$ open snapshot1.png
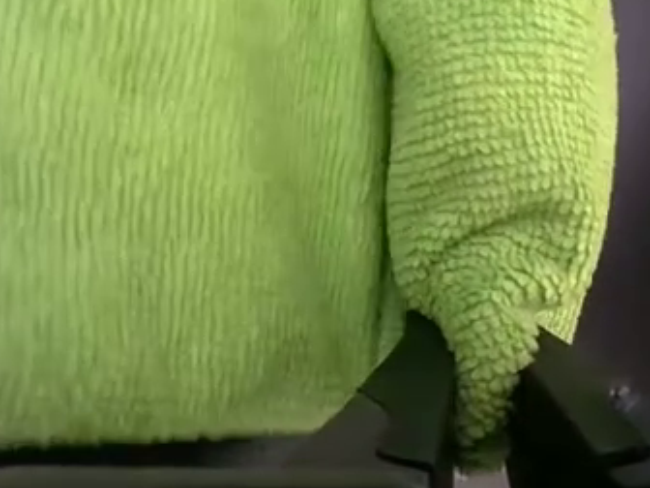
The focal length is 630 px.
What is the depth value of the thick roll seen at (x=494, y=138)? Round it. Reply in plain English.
Around 10 cm.
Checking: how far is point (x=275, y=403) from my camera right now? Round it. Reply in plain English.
Maybe 12 cm.
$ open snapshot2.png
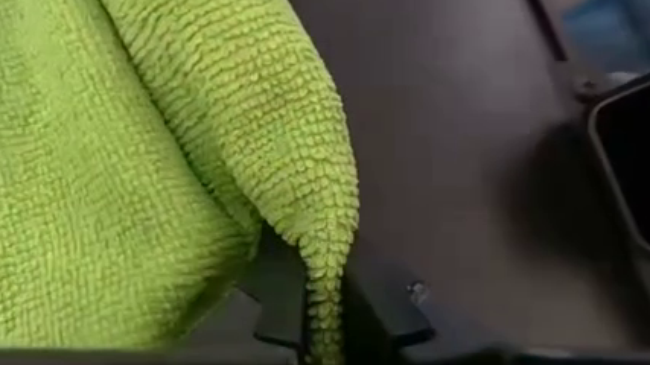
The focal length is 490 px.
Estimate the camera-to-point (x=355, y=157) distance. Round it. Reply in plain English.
13 cm or so.
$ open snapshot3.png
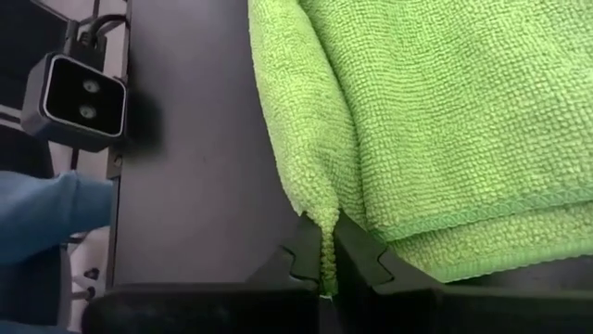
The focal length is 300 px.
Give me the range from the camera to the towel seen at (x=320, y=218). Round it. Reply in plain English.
I'd estimate 9 cm.
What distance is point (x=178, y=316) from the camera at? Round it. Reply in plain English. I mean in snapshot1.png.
The camera is 11 cm from point (x=178, y=316).
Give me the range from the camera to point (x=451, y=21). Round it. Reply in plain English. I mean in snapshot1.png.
Roughly 11 cm from the viewpoint.
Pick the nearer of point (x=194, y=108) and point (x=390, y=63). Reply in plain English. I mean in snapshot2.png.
Pretty sure it's point (x=194, y=108).
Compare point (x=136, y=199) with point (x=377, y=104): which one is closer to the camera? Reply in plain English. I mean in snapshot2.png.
Point (x=136, y=199) is in front.
